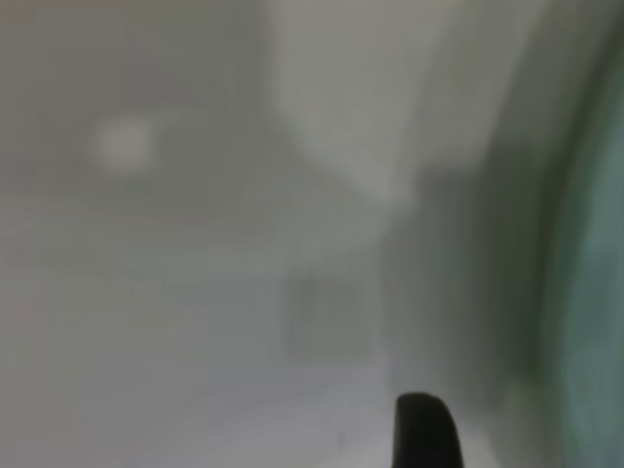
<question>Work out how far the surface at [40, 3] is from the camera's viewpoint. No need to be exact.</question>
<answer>0.14 m</answer>
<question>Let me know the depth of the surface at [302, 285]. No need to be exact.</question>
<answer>0.16 m</answer>
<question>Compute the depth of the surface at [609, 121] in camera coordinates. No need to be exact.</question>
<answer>0.17 m</answer>
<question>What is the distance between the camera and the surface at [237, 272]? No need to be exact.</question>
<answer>0.16 m</answer>
